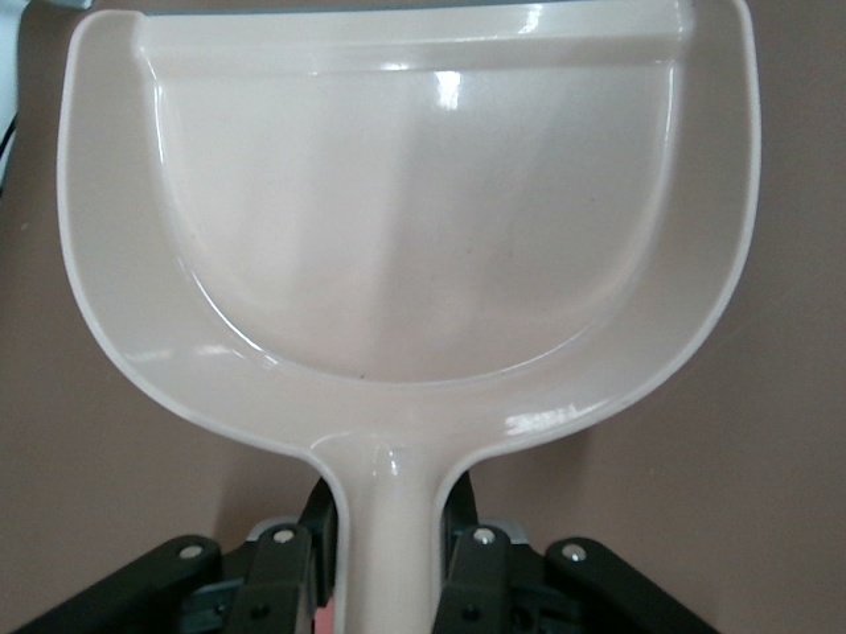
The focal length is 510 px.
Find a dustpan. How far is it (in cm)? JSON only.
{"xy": [391, 245], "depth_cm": 20.1}
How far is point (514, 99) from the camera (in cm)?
19.8
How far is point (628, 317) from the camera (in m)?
0.182
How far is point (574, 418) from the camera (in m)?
0.144
